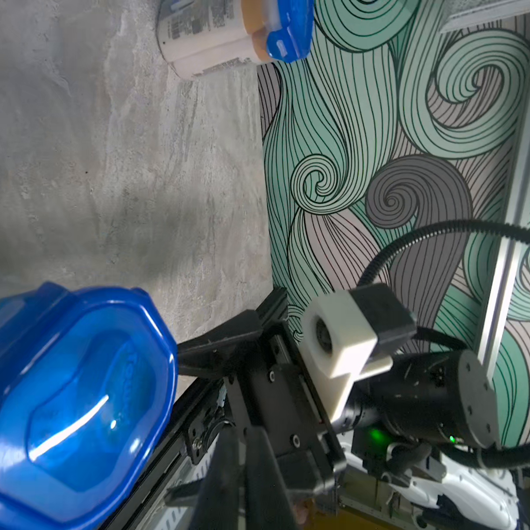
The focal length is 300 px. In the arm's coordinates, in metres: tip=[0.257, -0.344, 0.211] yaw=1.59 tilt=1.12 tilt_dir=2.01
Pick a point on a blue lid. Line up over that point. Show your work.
Blue lid: at (289, 41)
Going straight down, the gripper lands at: (119, 396)
Gap right in the image: about 0.185 m
Gap up in the image: about 0.221 m
Image right, in the arm's axes = (cos(yaw), sin(yaw)) = (cos(1.59), sin(1.59)) = (-0.019, 1.000)
Image up, in the arm's axes = (-sin(yaw), cos(yaw)) = (-1.000, -0.019)
Move = gap right * image right + gap up * image up = 0.185 * (-0.019, 1.000) + 0.221 * (-1.000, -0.019) = (-0.225, 0.181) m
Goal = tip + move = (0.257, -0.344) + (-0.225, 0.181) = (0.032, -0.163) m
Distance to move = sqrt((-0.225)^2 + 0.181^2) = 0.289 m
Lined up to begin with (within 0.02 m)? 0.289 >= 0.02, so no
